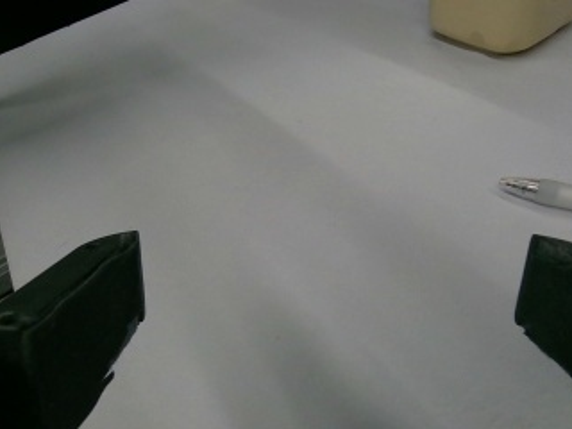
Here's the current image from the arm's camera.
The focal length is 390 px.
the depth at the surface at (310,168)?
Maybe 0.222m.
Which object lies further away from the lens, the surface at (383,208) or the surface at (127,317)?
Farther: the surface at (383,208)
distance camera the surface at (274,138)
The depth is 0.247m.
Is the surface at (478,206) at a shallower depth than the surface at (401,369)? (yes/no)
No.
